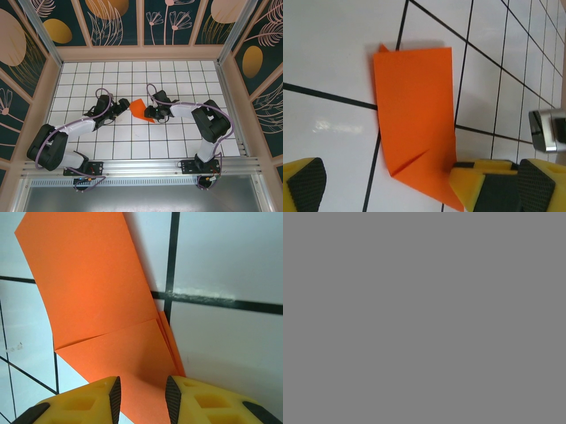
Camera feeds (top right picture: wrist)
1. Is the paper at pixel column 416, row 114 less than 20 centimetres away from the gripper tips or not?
Yes
